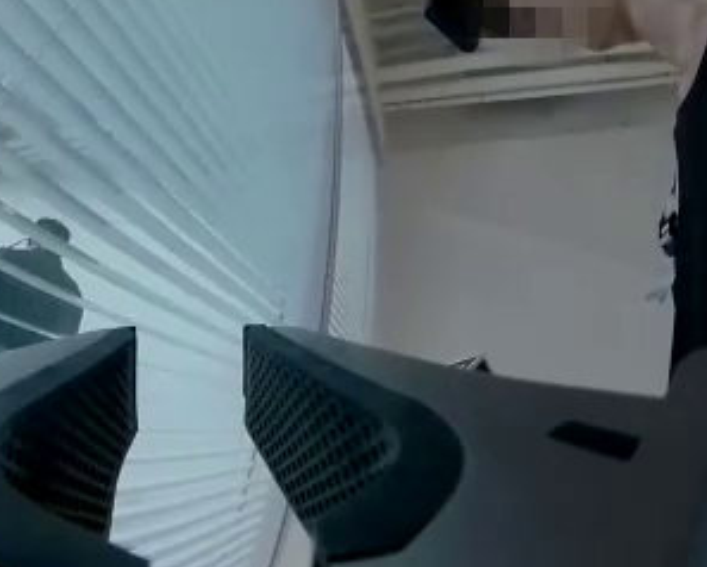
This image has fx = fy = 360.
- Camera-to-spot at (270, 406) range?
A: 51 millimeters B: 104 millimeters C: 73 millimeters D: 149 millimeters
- B
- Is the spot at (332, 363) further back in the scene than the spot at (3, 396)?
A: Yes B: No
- A
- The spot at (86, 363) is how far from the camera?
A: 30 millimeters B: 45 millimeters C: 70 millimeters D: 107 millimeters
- C
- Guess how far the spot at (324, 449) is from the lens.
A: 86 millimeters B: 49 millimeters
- A
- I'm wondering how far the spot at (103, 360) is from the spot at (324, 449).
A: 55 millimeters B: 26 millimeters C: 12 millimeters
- A
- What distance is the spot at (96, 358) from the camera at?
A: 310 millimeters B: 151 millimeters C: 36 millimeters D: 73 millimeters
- D
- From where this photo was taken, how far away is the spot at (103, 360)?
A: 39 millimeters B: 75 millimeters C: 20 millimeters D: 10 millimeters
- B
